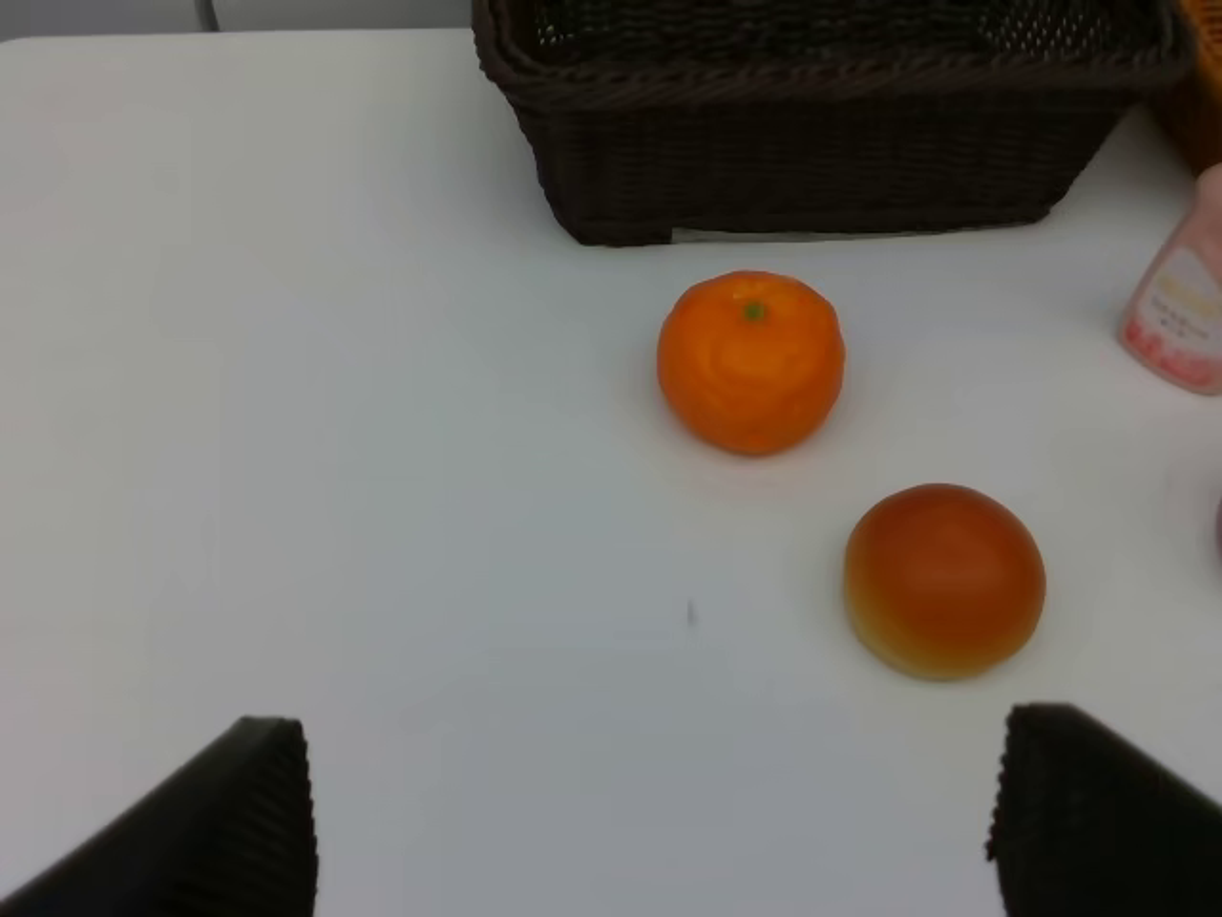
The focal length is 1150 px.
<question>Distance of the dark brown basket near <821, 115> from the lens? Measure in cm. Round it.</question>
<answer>44 centimetres</answer>
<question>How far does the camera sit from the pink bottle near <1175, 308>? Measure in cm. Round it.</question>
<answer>44 centimetres</answer>
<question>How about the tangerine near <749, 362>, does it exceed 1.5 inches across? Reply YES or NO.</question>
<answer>YES</answer>
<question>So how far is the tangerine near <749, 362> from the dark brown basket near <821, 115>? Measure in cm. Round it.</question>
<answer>11 centimetres</answer>
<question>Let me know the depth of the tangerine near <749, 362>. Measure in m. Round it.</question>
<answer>0.41 metres</answer>
